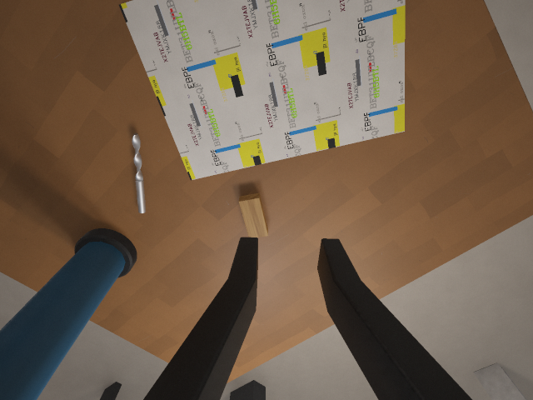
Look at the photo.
the drill bit located at [139, 174] distance along gripper axis: 25.3cm
fingertip line-up move for point [450, 116]: 22.3cm to the right; 0.5cm up
the block located at [253, 215] side relative to gripper (left/right): left
left-right and up-down from the tool axis to the sheet of paper located at [271, 75]: 0.5cm to the left; 5.2cm up
gripper move toward point [12, 32]: 29.4cm to the left; 9.4cm up; 26.2cm forward
side shift to align with the drill bit located at [139, 174]: 18.6cm to the left
remaining fingertip advance to the block located at [253, 215]: 24.4cm
the sheet of paper located at [271, 75] depth estimate: 31.3cm
